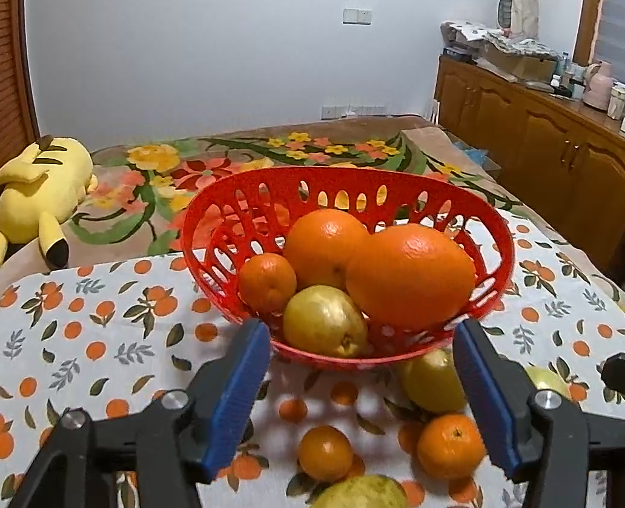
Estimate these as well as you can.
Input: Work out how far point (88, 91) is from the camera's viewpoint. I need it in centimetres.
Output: 165.6
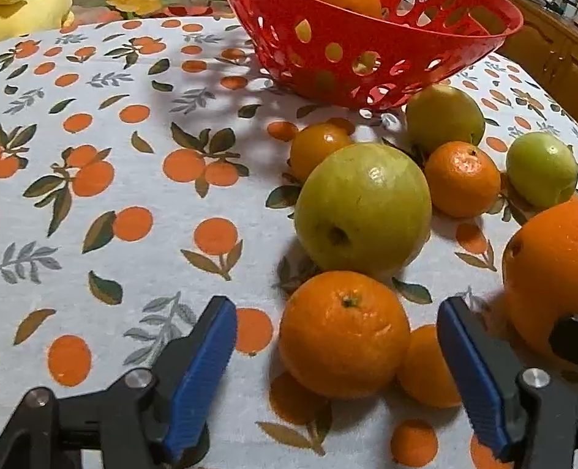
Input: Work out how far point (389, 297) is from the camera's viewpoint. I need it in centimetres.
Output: 12.3
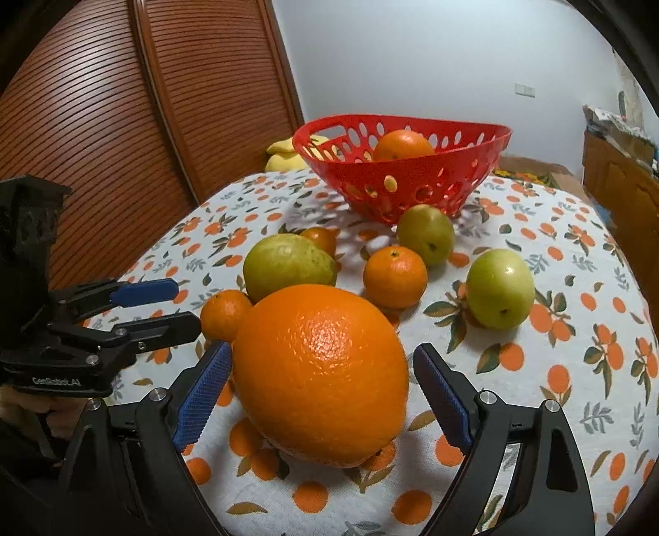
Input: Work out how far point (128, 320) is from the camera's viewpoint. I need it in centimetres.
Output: 23.4
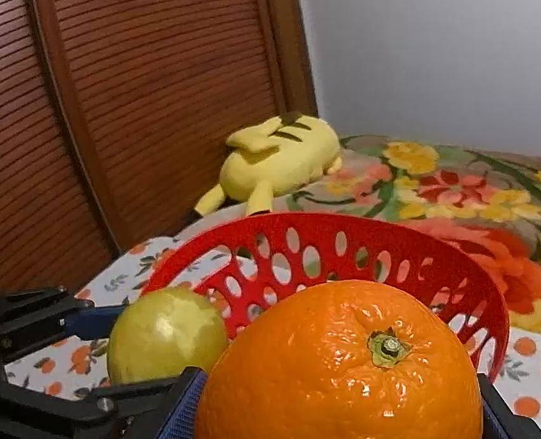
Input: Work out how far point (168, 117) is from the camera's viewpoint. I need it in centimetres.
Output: 97.5
